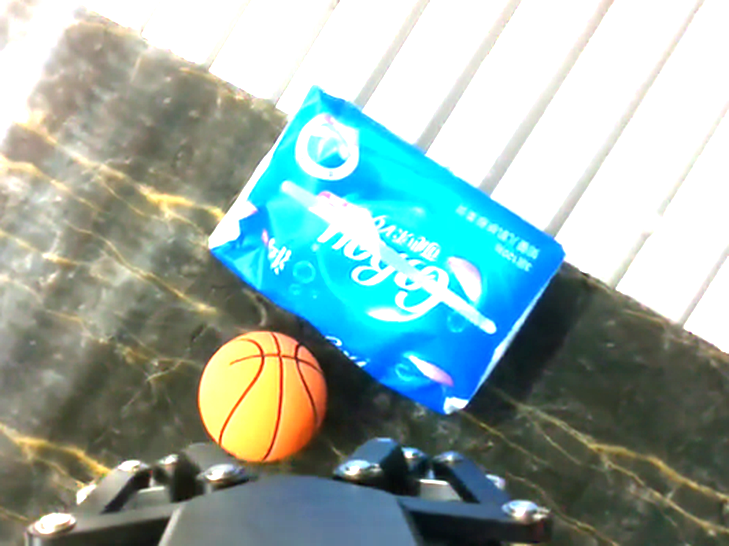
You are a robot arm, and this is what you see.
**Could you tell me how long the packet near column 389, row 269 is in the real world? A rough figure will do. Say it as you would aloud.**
Fourteen centimetres

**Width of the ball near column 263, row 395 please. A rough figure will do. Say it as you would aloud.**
Six centimetres

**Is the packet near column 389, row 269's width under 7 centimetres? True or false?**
False

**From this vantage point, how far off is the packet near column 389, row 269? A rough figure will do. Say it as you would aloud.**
Thirty-one centimetres

